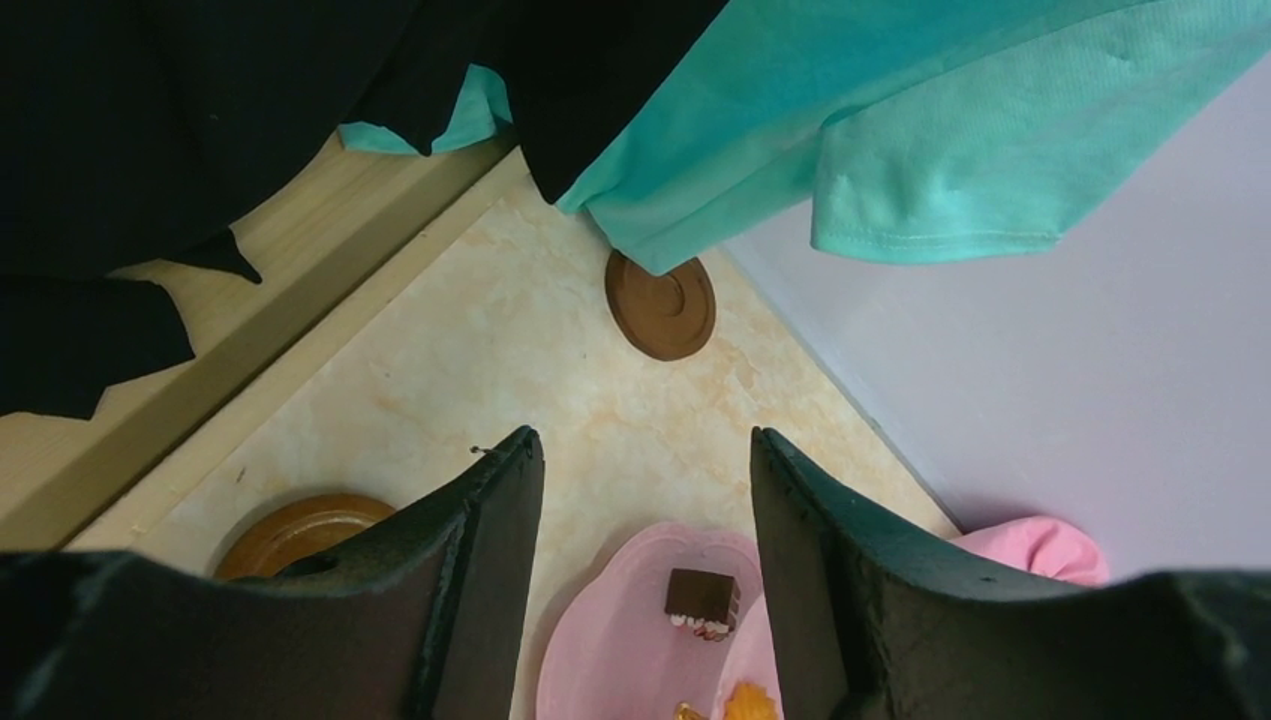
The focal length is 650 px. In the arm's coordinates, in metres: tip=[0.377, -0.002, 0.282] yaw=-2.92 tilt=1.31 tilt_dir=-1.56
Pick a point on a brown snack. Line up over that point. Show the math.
Brown snack: at (702, 596)
Spot straight below the gripper: (337, 537)
Error right in the image ≈ 0.239 m
Error up in the image ≈ -0.025 m
Image right, in the arm's axes = (cos(yaw), sin(yaw)) = (cos(-2.92), sin(-2.92)) = (-0.976, -0.220)
Image up, in the arm's axes = (-sin(yaw), cos(yaw)) = (0.220, -0.976)
Move = error right × image right + error up × image up = 0.239 × (-0.976, -0.220) + (-0.025) × (0.220, -0.976) = (-0.239, -0.028) m
Target = tip + move = (0.377, -0.002) + (-0.239, -0.028) = (0.138, -0.030) m
Distance to move = √((-0.239)² + (-0.028)²) = 0.241 m
Lined up before the move (within 0.02 m)? 0.241 ≥ 0.02, so no
